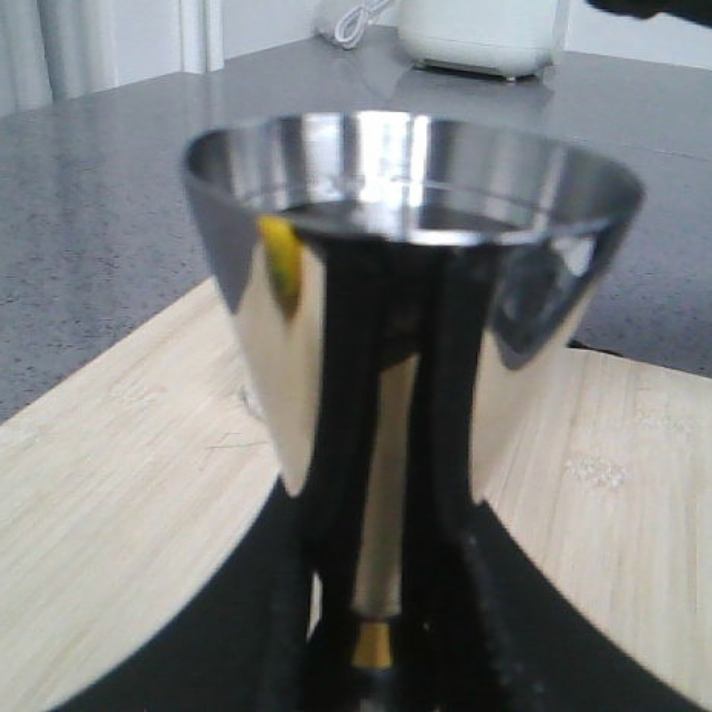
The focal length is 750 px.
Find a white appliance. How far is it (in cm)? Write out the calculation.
Pixel: (497, 25)
Opposite edges: (398, 27), (565, 27)
Apparent size = 565 − 398 = 167 px
Physical size ≈ 21.1 cm
Depth = focal length × physical size ÷ apparent size = 750 × 21.1 ÷ 167 = 94.8 cm
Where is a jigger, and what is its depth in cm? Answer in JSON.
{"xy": [405, 260], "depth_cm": 5.8}
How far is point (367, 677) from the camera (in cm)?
8.3
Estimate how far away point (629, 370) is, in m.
0.318
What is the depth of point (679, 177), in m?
0.648
